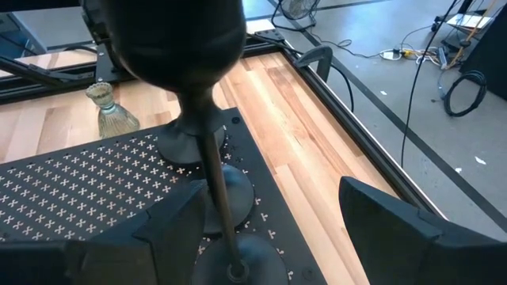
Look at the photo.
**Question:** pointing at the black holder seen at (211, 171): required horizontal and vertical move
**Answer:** 0.023 metres left, 0.021 metres up

